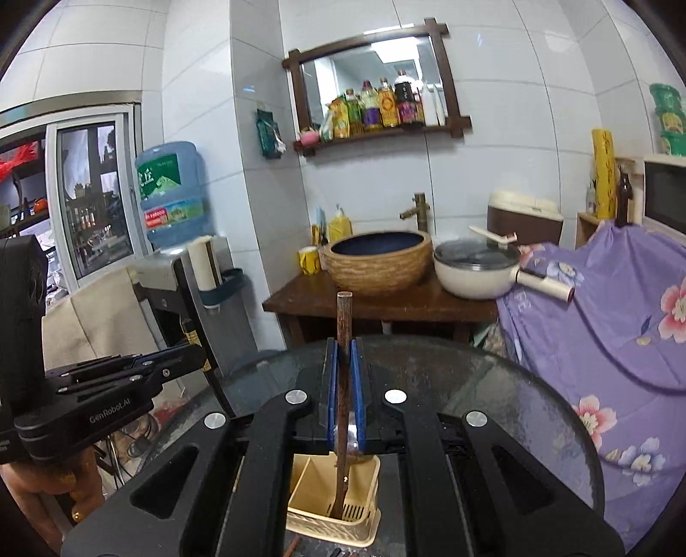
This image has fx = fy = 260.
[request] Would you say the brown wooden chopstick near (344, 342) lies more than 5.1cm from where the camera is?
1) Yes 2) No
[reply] 1)
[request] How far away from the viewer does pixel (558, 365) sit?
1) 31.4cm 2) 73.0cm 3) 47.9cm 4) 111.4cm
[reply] 3)
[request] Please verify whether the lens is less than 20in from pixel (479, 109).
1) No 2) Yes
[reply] 1)
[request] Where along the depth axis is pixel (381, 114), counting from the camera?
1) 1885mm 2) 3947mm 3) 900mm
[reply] 3)
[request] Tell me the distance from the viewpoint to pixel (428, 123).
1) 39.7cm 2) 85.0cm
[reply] 2)
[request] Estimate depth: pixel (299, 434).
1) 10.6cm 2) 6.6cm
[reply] 2)
